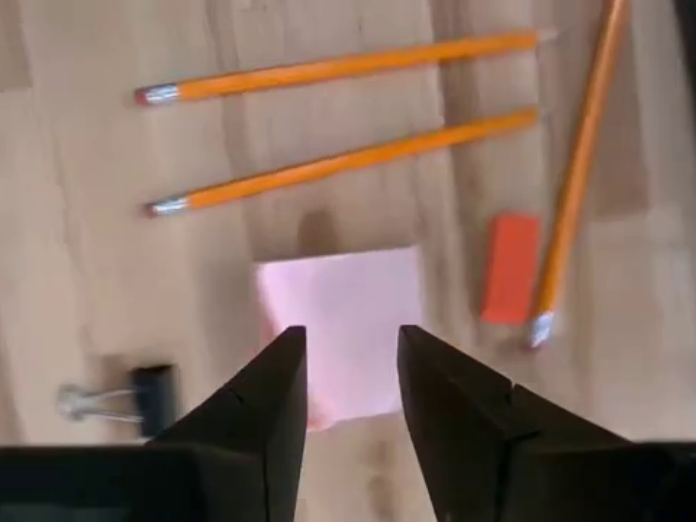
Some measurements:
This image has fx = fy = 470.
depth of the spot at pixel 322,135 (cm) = 21.2
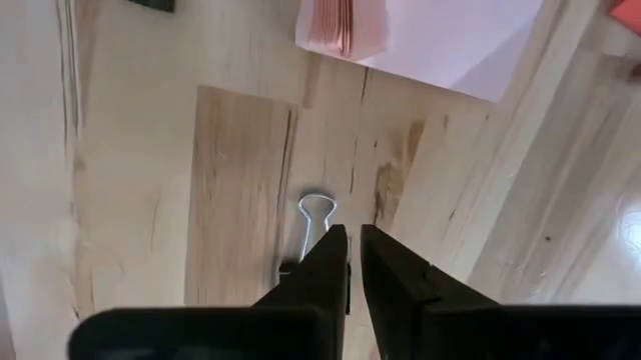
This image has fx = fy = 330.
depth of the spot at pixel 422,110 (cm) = 12.6
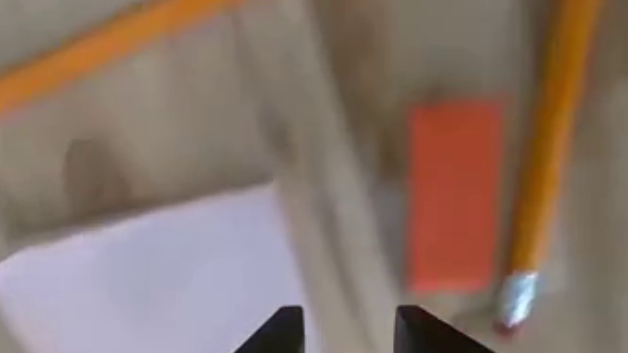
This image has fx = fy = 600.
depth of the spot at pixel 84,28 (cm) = 13.9
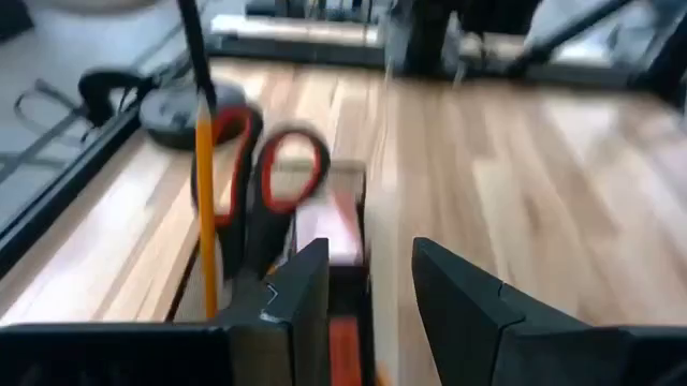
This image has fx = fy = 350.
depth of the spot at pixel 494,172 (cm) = 39.9
